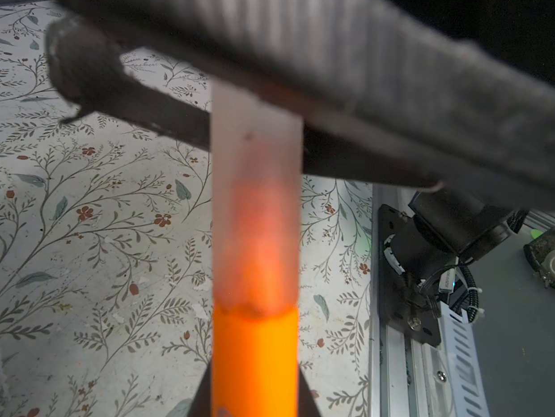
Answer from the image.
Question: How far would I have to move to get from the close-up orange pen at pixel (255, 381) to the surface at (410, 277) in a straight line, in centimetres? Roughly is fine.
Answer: 39

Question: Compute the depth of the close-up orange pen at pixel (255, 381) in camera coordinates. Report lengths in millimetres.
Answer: 49

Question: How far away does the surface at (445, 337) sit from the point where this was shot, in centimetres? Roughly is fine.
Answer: 38

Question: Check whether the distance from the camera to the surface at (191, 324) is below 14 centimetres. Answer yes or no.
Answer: no

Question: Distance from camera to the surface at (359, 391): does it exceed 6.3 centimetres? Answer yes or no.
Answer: yes

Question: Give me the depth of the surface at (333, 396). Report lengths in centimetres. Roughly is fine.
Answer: 28

